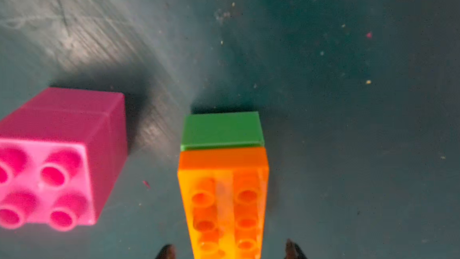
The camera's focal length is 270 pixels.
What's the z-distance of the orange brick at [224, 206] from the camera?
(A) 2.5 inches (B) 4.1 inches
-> (B) 4.1 inches
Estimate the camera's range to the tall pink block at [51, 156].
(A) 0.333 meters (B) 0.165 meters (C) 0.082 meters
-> (C) 0.082 meters
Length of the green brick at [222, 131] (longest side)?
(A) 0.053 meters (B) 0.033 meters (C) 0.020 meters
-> (B) 0.033 meters
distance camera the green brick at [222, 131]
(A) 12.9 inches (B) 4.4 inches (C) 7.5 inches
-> (B) 4.4 inches
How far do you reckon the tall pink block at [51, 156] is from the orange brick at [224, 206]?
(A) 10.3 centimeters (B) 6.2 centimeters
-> (B) 6.2 centimeters
